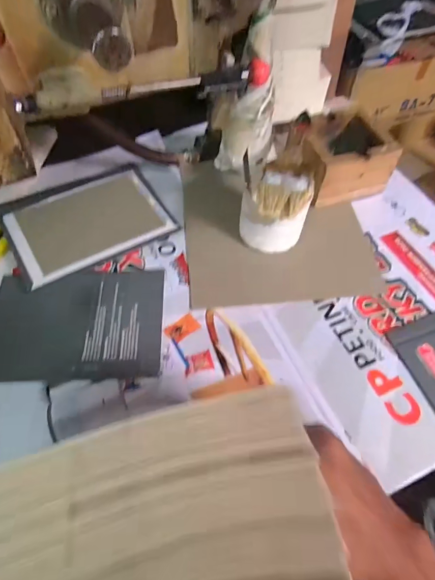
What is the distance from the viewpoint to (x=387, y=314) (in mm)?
465

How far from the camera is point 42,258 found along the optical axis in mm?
721

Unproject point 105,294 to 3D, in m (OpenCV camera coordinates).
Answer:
(-0.145, 0.006, 0.476)

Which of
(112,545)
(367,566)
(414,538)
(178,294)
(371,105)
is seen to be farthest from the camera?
(371,105)

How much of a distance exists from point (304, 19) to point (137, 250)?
16.52 inches

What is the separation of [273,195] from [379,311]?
19.7cm

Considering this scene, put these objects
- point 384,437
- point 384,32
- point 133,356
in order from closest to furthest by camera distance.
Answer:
point 384,437, point 133,356, point 384,32

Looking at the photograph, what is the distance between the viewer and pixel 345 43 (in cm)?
137.2

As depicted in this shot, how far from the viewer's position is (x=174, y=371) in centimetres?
42.2

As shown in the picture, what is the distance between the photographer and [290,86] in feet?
2.008

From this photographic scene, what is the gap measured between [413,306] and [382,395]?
0.432 feet

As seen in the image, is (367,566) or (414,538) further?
(414,538)

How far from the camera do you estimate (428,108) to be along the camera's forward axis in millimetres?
1713

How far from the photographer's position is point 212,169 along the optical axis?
22.07 inches

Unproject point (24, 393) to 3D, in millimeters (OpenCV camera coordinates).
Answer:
(-213, 113, 408)

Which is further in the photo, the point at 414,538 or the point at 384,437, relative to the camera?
the point at 384,437

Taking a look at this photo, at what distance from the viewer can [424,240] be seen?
534 mm

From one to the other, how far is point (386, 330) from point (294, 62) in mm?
440

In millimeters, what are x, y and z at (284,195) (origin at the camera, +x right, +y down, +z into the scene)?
(78, -109, 428)

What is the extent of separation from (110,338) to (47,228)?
0.375 m

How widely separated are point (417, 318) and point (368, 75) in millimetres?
1466

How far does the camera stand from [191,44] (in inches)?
15.53

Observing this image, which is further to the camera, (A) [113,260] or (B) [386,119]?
(B) [386,119]
